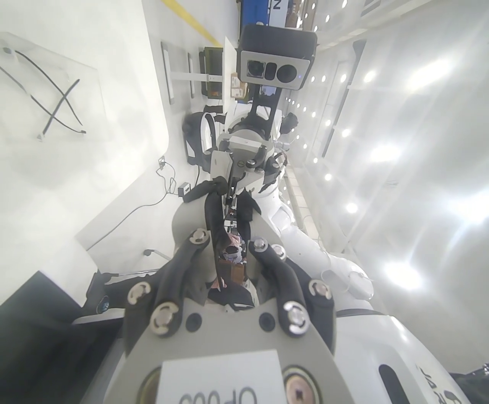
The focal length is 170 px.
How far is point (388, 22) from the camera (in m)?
3.869
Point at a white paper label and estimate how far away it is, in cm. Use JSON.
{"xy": [250, 378], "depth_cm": 4.8}
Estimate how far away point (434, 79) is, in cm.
311.0
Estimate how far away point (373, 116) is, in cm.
409.4
